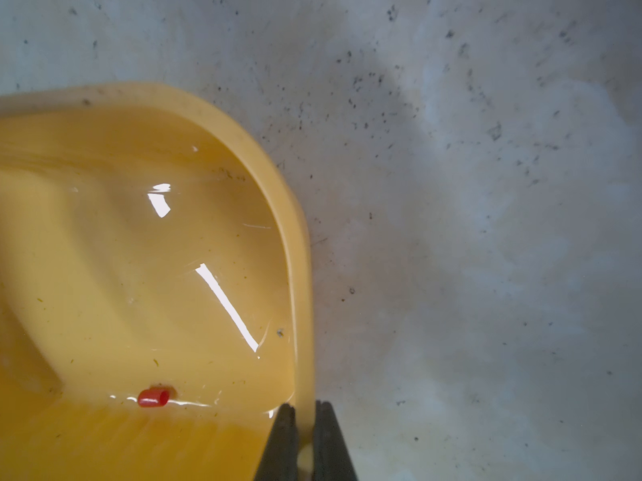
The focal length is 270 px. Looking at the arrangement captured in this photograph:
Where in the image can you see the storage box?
(296, 249)

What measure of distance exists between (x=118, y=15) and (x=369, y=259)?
0.17m

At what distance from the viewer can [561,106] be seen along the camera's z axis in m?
0.11

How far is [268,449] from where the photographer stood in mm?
69

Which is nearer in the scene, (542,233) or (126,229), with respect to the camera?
(542,233)

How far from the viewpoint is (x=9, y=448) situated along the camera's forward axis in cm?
14.2

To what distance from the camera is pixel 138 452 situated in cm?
14.4

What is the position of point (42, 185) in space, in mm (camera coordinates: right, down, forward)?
(-161, -30, 148)

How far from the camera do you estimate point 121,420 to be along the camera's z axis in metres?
0.16

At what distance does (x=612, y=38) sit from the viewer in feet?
0.34

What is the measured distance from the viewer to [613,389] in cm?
12.1

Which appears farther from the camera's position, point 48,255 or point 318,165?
point 48,255

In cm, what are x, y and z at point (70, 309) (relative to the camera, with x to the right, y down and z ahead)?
(-16.2, 4.2, 16.3)

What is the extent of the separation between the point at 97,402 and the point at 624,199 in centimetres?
29.4

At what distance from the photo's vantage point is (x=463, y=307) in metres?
0.13

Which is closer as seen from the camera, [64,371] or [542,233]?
[542,233]

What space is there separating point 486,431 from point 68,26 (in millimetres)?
294

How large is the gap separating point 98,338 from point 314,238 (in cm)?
15.6
